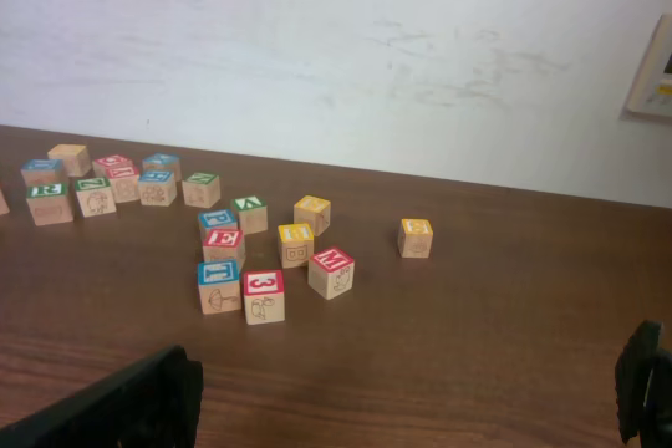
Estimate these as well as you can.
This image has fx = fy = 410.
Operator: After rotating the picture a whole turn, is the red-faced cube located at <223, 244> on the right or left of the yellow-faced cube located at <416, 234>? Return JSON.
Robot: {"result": "left"}
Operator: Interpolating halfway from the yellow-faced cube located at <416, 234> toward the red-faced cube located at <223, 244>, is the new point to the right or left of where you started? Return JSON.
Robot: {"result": "left"}
